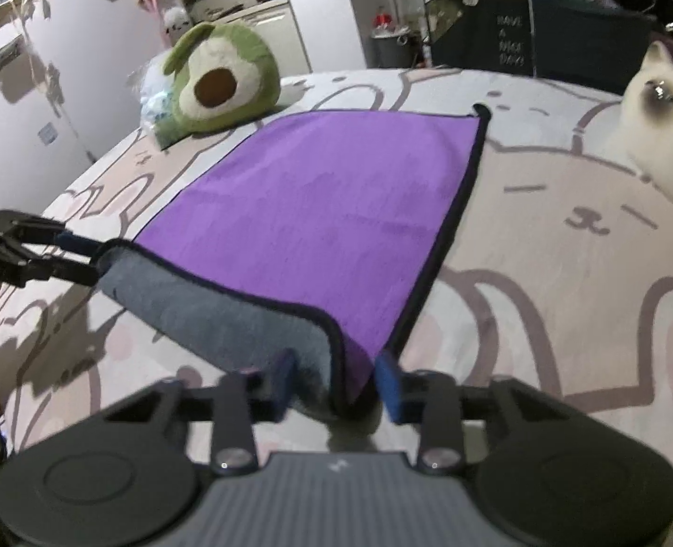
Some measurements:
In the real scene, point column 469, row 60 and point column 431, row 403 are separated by 217.5cm, point to point.
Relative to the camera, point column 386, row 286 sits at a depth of 21.1cm.
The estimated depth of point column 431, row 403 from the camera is 7.8cm.
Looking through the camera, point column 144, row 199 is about 40.6cm away.
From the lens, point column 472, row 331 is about 18.1cm away.
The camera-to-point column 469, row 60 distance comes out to 166.9cm.
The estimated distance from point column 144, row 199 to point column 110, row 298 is 17.6cm.
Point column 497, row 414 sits 7.2cm from the camera.
